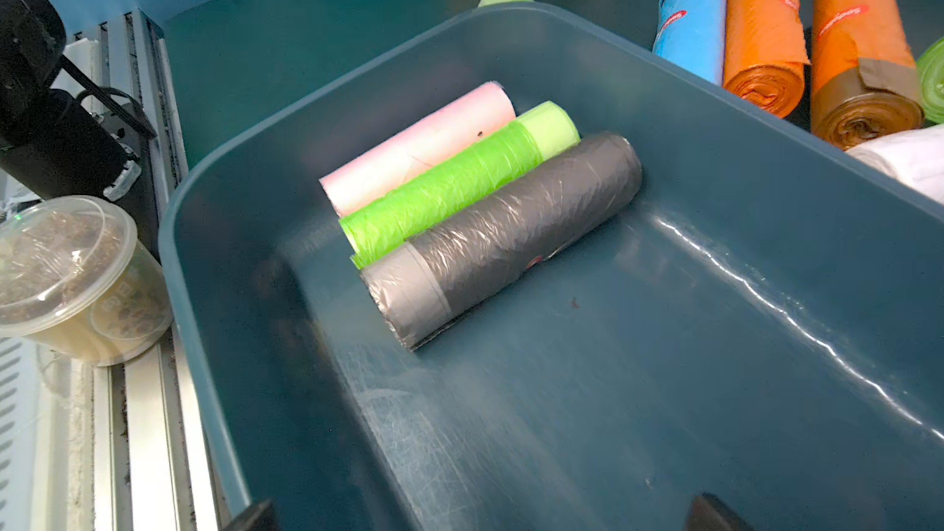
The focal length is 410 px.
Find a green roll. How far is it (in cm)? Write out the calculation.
Position in the image: (540, 133)
Opposite edges: (351, 244), (569, 118)
Apparent span = √((569 − 351)² + (244 − 118)²) = 252 px
Real span ≈ 14.7 cm
Distance from the camera = focal length × real span / apparent span = 410 × 14.7 / 252 = 23.9 cm
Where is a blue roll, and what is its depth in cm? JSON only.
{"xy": [691, 26], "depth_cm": 28.7}
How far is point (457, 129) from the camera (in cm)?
26.0
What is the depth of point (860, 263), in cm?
17.1
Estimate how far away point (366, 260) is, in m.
0.220
